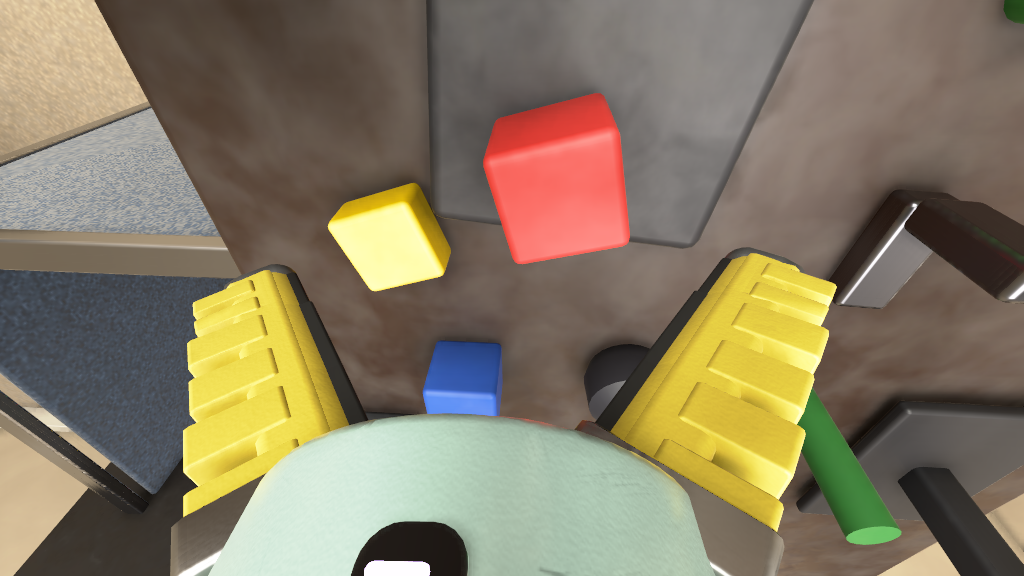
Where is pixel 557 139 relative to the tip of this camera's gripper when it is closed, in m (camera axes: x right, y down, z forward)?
(0.018, -0.056, 0.024)

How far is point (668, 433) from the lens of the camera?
61 millimetres

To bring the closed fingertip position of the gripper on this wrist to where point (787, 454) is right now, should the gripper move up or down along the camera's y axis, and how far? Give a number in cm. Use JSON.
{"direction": "down", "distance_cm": 2.0}

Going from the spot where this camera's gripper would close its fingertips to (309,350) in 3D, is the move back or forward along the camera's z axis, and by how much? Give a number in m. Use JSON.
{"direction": "back", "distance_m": 0.034}

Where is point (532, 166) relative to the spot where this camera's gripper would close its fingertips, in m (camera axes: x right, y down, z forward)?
(0.009, -0.047, 0.028)

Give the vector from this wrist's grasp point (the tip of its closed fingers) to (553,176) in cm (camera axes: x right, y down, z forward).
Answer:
(1.7, -4.4, 2.9)

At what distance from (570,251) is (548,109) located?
2.40 inches

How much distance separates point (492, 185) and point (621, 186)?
4.8 cm

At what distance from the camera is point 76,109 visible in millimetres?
997

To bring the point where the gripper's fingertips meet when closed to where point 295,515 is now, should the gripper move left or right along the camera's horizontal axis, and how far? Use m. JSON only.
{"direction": "left", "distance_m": 0.020}

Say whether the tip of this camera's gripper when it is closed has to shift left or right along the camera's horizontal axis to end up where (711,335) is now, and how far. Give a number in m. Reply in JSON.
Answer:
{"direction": "right", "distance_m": 0.040}

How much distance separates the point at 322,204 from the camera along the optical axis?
9.42 inches

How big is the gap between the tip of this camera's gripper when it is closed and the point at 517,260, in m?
0.057

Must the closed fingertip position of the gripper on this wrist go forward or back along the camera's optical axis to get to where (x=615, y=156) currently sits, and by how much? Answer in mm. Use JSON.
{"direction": "forward", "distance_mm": 24}

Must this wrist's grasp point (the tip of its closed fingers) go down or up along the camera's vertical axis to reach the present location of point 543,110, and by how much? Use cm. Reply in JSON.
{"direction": "up", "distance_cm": 7.9}

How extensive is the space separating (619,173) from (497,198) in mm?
46

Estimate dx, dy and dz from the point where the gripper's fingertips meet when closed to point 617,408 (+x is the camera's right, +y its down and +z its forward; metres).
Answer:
(0.020, 0.017, -0.050)

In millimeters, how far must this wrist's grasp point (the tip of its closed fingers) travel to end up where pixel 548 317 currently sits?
171

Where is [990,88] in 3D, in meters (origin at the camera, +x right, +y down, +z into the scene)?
(0.213, -0.089, 0.180)

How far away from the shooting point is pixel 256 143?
0.218 meters
